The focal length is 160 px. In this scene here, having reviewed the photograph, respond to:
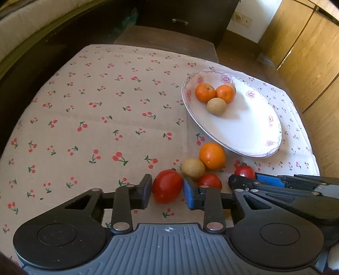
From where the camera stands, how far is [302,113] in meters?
0.64

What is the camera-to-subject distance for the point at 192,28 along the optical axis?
0.76 meters

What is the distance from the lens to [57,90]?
0.20 m

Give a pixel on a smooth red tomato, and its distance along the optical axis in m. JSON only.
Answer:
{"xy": [167, 186], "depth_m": 0.137}

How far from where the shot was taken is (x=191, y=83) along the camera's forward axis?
0.24m

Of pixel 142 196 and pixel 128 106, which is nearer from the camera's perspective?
pixel 142 196

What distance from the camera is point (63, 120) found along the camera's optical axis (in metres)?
0.18

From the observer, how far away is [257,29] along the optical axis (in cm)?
93.7

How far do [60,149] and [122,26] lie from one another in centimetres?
73.8

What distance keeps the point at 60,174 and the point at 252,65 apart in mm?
1303

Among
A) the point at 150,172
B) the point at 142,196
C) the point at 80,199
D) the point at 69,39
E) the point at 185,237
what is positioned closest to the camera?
the point at 185,237

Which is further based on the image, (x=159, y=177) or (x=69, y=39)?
(x=69, y=39)

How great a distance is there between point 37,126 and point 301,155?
47.6cm

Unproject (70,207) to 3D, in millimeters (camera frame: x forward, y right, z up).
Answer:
(72, -56, -36)

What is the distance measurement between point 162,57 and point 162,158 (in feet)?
0.79

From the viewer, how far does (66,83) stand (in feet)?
0.71

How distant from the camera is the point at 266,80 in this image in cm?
93.9

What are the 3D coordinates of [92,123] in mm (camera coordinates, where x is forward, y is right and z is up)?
(190, -100, 26)
